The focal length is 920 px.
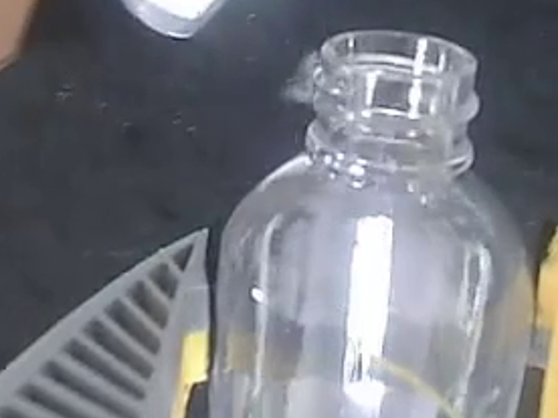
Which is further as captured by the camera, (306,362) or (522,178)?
(522,178)

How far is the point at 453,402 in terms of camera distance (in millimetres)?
118

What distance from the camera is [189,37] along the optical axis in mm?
204

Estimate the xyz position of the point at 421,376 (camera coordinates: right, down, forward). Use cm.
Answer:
(1.8, 2.1, 11.6)

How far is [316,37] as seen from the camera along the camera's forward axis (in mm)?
195

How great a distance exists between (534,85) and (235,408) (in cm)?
10.0

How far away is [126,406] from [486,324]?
46 millimetres

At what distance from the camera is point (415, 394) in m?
0.117

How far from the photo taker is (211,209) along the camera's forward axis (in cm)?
22.0

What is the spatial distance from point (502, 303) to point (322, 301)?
2.4 centimetres

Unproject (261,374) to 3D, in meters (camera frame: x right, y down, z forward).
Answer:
(-0.002, 0.022, 0.123)

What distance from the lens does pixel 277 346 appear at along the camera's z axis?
121mm

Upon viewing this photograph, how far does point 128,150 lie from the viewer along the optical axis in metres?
0.220

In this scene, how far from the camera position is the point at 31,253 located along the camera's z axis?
24.1 centimetres

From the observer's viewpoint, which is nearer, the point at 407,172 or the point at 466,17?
the point at 407,172

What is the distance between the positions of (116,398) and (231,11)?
0.115 m

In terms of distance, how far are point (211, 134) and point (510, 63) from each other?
0.070 metres

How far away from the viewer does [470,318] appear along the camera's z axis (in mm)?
116

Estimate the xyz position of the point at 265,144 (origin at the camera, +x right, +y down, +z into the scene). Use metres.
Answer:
(-0.003, -0.015, 0.209)

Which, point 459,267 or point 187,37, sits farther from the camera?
point 187,37
